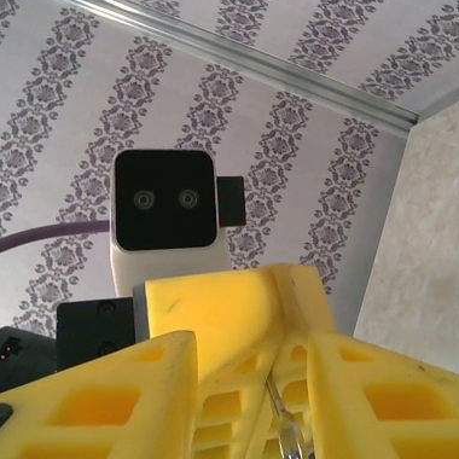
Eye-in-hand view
Relative to the jaws and in their own frame, the slim dark metal key near x=280, y=417 is 1 cm to the right, 3 cm down and 1 cm forward.
